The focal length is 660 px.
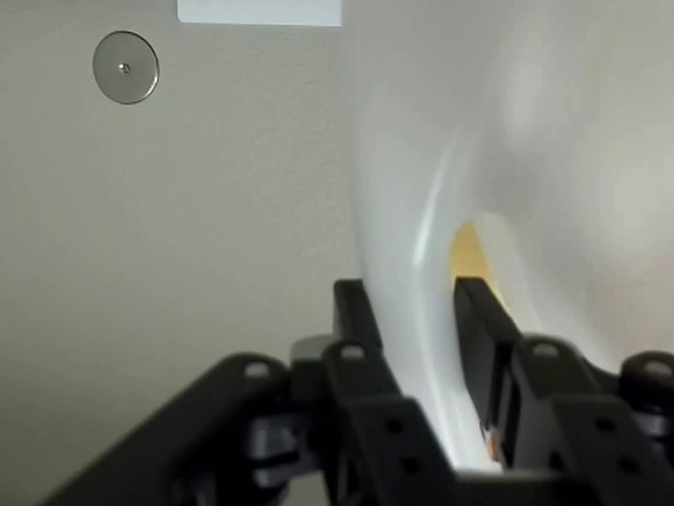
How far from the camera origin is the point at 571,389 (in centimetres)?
11.8

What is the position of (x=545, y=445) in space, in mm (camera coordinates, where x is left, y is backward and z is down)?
(-34, -111, 31)

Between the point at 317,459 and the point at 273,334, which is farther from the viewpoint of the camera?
the point at 273,334

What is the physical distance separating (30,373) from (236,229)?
44.8 cm

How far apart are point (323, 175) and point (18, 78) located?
0.486m

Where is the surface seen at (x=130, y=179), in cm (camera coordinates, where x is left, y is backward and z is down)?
(31.9, -99.7, -11.3)

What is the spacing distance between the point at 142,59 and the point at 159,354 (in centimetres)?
46.6

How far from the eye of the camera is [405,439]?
9.5 cm

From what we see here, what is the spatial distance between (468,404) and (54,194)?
3.220ft

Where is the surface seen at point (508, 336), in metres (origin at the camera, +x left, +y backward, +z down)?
(-0.036, -0.141, 0.018)

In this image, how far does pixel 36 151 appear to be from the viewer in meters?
0.995

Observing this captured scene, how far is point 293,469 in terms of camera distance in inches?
4.73

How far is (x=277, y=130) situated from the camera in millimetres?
964

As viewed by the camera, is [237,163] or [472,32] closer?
[472,32]

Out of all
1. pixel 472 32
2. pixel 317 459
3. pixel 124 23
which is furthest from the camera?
pixel 124 23

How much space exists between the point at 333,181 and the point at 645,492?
90.5 cm

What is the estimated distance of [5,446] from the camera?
1.129m

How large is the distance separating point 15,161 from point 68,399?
407 mm

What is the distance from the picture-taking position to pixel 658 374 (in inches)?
4.90

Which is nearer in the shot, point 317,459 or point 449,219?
point 317,459

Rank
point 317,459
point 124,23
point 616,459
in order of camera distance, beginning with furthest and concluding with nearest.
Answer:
point 124,23, point 317,459, point 616,459

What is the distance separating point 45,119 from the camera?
3.220 feet

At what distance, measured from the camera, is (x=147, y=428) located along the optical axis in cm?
10.0
